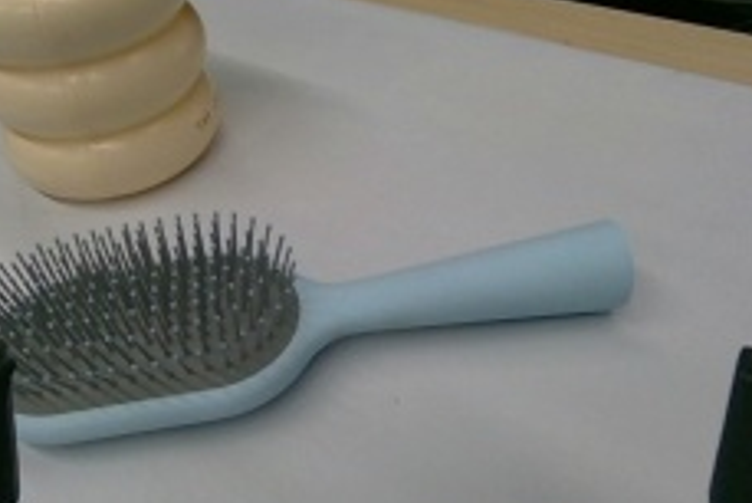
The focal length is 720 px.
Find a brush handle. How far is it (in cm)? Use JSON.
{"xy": [556, 274], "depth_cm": 23.5}
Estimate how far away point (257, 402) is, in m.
0.226
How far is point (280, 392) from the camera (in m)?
0.230
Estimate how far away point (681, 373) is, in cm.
22.5
